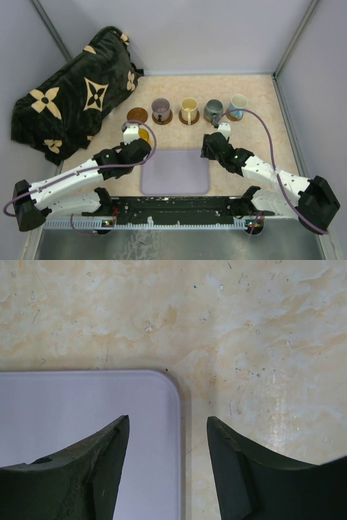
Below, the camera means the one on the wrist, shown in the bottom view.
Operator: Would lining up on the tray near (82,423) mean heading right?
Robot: No
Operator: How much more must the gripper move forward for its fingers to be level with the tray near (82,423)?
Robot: 5.1cm
